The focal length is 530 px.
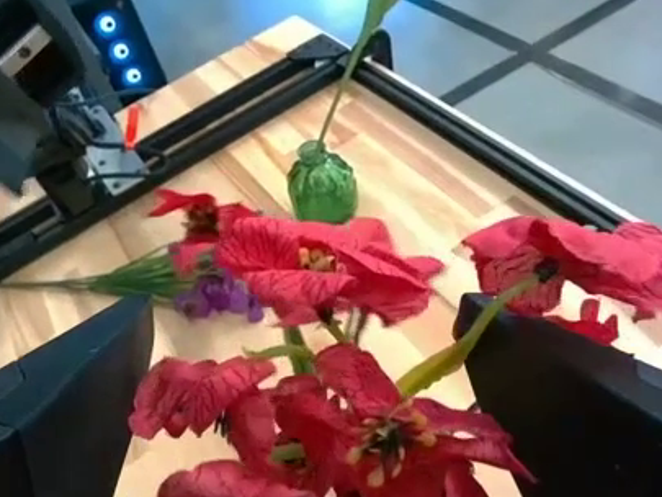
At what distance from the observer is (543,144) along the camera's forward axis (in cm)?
171.1

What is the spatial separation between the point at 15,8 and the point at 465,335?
25.8cm

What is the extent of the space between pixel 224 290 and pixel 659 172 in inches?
59.30

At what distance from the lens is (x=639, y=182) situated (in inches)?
61.65

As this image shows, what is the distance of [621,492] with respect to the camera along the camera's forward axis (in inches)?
2.81

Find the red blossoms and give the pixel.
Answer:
(311,268)

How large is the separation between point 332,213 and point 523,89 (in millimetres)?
1590

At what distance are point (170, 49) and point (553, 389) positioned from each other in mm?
2733

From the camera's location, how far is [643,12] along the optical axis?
2023 millimetres

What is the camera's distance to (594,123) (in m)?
1.73

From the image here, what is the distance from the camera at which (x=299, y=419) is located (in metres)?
0.10

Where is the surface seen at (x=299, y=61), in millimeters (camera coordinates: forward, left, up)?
(685, 42, 244)

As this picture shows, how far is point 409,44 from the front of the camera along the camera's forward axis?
215.9 cm

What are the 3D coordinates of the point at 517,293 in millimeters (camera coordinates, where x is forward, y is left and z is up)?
(100, -33, -8)

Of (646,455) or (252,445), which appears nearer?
(646,455)

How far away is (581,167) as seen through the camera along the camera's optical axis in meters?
1.63

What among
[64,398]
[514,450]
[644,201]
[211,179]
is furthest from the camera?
[644,201]
